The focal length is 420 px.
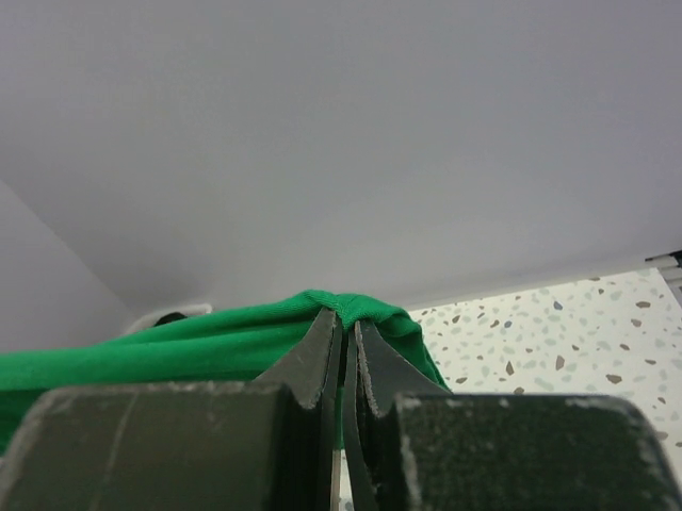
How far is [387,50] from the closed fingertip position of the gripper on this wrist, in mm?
527

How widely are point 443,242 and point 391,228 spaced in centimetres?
10.0

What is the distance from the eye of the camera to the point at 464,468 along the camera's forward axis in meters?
0.03

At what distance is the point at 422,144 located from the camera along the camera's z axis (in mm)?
657

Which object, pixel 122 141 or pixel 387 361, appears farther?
pixel 122 141

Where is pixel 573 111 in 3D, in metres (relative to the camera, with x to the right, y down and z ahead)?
(0.319, -0.215, 0.591)

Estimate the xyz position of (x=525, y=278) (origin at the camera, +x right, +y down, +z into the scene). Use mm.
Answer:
(333, 31, 790)

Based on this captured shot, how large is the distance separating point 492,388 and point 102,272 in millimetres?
885

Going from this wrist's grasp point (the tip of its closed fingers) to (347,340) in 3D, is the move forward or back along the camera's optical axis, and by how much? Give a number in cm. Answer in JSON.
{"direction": "back", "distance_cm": 2.8}

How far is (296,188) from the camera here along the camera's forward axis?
74.6 cm

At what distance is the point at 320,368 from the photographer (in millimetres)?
87

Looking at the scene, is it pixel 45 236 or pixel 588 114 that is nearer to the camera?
pixel 588 114

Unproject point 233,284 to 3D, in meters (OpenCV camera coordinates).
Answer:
(-0.259, 0.051, 0.939)

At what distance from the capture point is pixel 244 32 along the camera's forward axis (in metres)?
0.58

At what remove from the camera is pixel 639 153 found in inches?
24.27

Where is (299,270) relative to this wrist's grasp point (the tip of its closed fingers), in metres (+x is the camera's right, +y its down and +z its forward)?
(-0.102, 0.001, 0.730)

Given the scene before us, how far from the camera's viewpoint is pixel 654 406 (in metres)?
0.55

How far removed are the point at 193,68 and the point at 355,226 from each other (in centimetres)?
36.8

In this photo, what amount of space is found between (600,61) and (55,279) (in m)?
1.08

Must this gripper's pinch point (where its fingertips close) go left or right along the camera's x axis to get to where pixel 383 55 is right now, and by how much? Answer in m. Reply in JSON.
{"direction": "right", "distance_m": 0.048}

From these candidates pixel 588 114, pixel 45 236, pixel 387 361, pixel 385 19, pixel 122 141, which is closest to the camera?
pixel 387 361

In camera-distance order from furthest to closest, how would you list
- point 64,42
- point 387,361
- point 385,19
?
point 64,42 > point 385,19 > point 387,361

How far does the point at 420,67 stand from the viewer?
1.912 ft

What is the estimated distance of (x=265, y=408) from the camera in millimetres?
35

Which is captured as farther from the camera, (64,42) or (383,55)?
(64,42)

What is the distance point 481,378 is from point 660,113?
464 mm

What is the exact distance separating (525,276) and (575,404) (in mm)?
820
